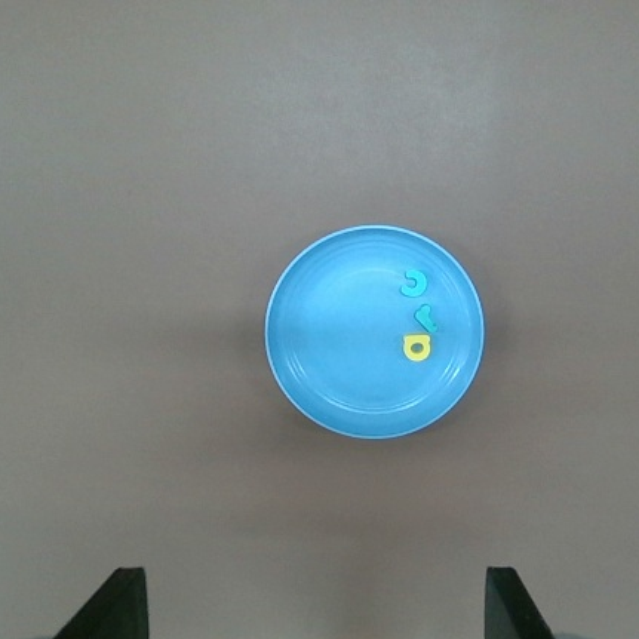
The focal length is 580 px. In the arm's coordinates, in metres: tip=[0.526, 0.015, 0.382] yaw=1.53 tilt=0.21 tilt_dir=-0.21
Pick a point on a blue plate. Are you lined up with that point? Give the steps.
Blue plate: pixel (374, 325)
Where the gripper would land: (357, 307)
Offset right in the picture ≈ 0.016 m
Offset up in the picture ≈ -0.017 m
Picture right, in the arm's axes = (cos(yaw), sin(yaw)) = (cos(1.53), sin(1.53)) = (0.041, 0.999)
Picture up, in the arm's axes = (-sin(yaw), cos(yaw)) = (-0.999, 0.041)
Move = offset right * picture right + offset up * picture up = 0.016 * (0.041, 0.999) + (-0.017) * (-0.999, 0.041) = (0.018, 0.015) m
New position = tip + move = (0.526, 0.015) + (0.018, 0.015) = (0.544, 0.030) m
Distance to move = sqrt(0.018^2 + 0.015^2) = 0.023 m
Lined up (within 0.02 m)? 0.023 >= 0.02, so no
